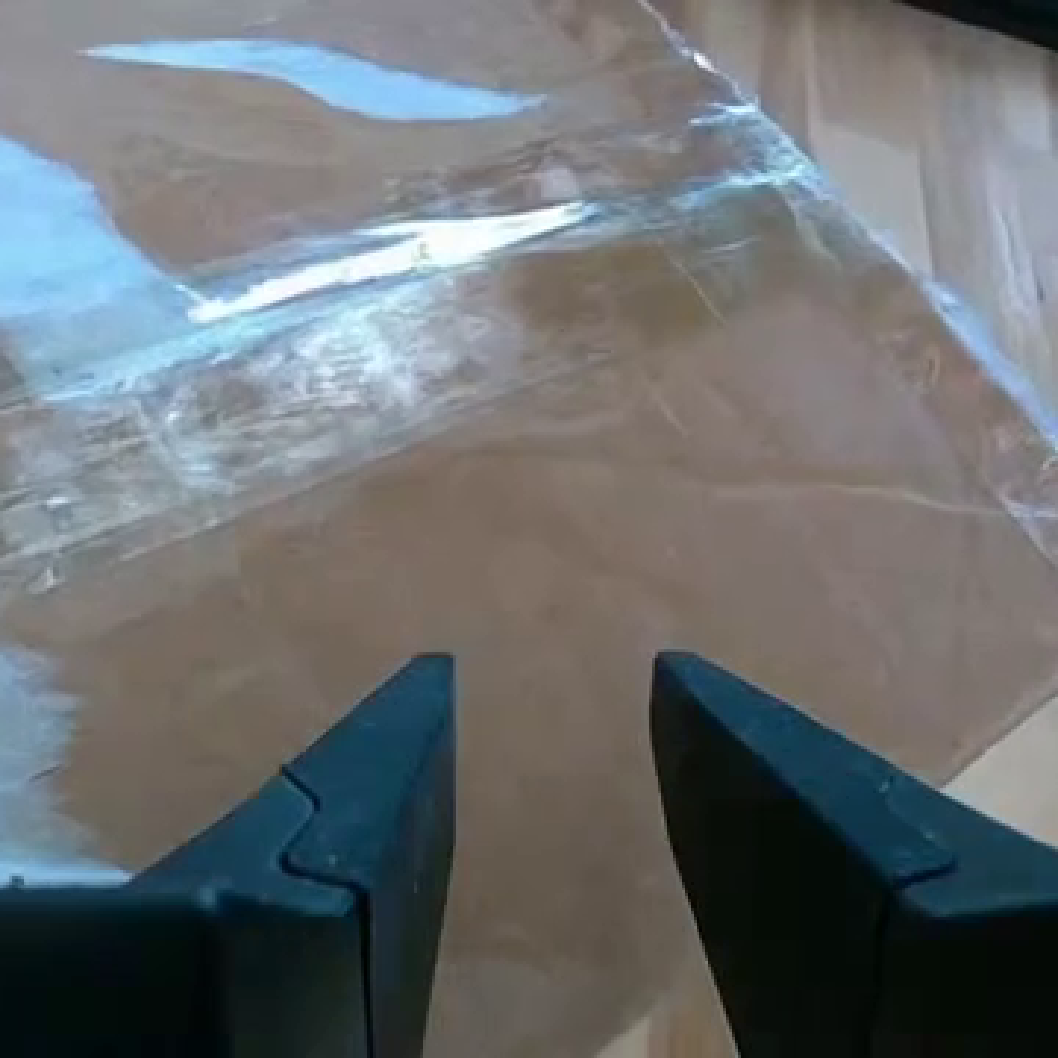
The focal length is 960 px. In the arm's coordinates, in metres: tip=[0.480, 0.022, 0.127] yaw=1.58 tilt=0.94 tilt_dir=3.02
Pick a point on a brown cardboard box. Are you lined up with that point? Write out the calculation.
Brown cardboard box: at (239, 348)
Going straight down, the gripper lands at: (429, 920)
Offset right in the image ≈ -0.061 m
Offset up in the image ≈ 0.150 m
Image right, in the arm's axes = (cos(yaw), sin(yaw)) = (cos(1.58), sin(1.58)) = (-0.009, 1.000)
Image up, in the arm's axes = (-sin(yaw), cos(yaw)) = (-1.000, -0.009)
Move = offset right × image right + offset up × image up = -0.061 × (-0.009, 1.000) + 0.150 × (-1.000, -0.009) = (-0.149, -0.062) m
New position = tip + move = (0.480, 0.022) + (-0.149, -0.062) = (0.331, -0.040) m
Distance to move = √((-0.149)² + (-0.062)²) = 0.161 m
Lined up (within 0.02 m)? 0.161 ≥ 0.02, so no
